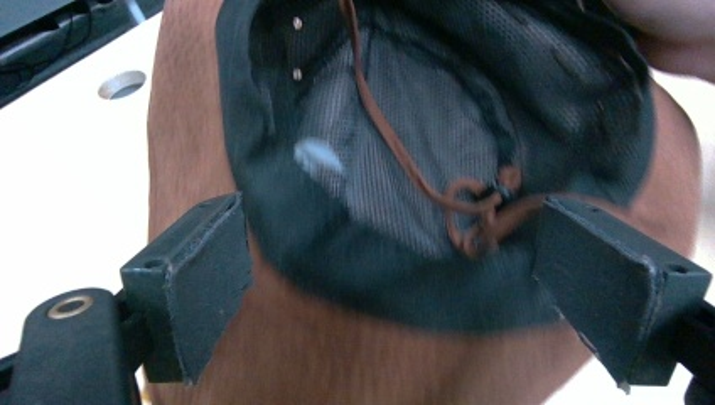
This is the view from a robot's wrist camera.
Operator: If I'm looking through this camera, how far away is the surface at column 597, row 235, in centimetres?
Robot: 7.8 centimetres
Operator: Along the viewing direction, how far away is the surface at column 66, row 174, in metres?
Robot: 0.313 metres
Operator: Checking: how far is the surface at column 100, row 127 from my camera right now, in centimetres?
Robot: 34.5 centimetres
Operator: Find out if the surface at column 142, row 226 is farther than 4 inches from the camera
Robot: Yes
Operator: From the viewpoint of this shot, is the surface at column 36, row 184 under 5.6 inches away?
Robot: No
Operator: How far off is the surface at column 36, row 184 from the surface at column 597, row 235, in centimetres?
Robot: 40.0 centimetres
